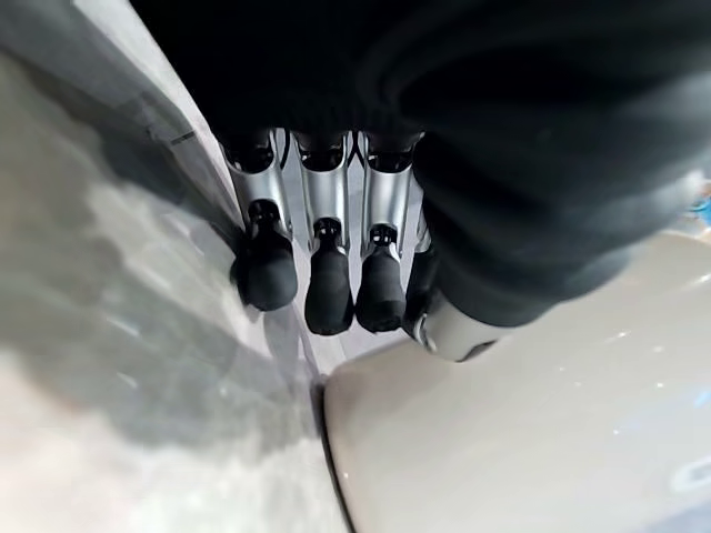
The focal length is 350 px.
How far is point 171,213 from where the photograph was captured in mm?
96

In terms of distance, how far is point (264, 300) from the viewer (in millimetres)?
119

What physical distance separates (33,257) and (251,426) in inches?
2.58

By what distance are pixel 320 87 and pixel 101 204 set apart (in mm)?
50

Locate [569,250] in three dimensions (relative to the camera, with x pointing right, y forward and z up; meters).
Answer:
(0.038, 0.063, 0.007)

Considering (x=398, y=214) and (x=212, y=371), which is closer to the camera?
(x=212, y=371)

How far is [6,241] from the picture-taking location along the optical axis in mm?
48

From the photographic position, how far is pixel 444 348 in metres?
0.11

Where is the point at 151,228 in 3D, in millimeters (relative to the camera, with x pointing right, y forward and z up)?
(-51, 84, 15)

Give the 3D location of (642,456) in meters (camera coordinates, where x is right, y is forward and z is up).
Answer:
(0.122, 0.150, -0.073)

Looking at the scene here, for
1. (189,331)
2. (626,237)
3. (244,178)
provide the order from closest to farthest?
(626,237) < (189,331) < (244,178)

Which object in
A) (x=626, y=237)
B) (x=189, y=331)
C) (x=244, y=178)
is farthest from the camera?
(x=244, y=178)

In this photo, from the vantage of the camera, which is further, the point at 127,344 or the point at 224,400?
the point at 224,400

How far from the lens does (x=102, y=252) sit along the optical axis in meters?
0.07

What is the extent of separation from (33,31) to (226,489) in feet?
0.33

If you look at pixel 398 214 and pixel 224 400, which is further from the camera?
pixel 398 214

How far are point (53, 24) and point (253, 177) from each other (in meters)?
0.06

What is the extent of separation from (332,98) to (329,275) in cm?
7.8

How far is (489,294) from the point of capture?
0.08 metres

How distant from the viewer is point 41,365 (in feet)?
0.15

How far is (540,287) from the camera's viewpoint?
0.243ft

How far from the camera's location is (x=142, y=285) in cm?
7.3

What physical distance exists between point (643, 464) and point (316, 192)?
18.2 centimetres
